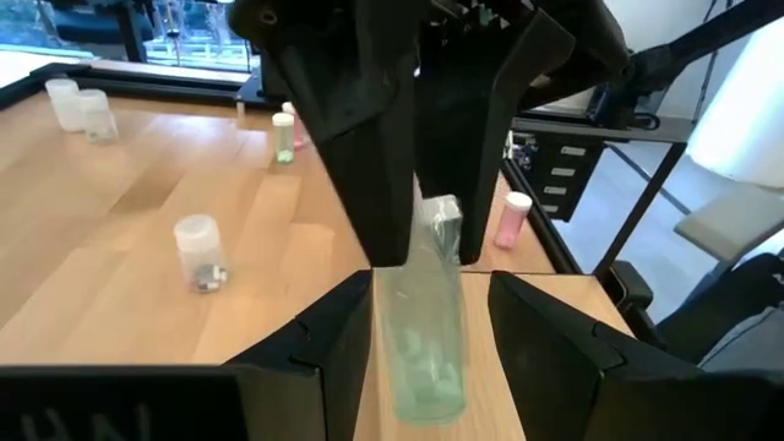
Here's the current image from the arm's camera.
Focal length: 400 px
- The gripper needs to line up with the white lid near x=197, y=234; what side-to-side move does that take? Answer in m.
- 0.168 m left
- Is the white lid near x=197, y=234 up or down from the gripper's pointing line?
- down
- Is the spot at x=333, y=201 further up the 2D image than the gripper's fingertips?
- yes
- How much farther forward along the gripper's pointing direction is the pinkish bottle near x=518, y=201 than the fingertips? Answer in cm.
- 29.9 cm
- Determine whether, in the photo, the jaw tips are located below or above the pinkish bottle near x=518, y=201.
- below
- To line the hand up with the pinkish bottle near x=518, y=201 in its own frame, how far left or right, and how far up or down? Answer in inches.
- 4.6 in right; 2.5 in down
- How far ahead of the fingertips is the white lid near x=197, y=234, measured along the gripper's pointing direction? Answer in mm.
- 194 mm
